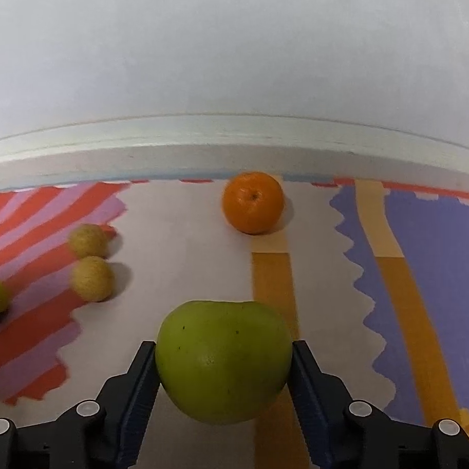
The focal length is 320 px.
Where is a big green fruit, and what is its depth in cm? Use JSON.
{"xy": [223, 355], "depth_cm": 9.4}
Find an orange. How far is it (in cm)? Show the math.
Location: (254, 198)
Edges: (222, 203), (283, 203)
Span in pixels = 283 − 222 = 61 px
Real span ≈ 4.1 cm
Depth = focal length × real span / span in pixels = 320 × 4.1 / 61 = 21.5 cm
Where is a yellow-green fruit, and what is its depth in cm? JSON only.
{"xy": [91, 274], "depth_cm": 16.8}
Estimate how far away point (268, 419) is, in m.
0.131
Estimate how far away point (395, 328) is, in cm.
16.3
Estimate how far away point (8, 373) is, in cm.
14.2
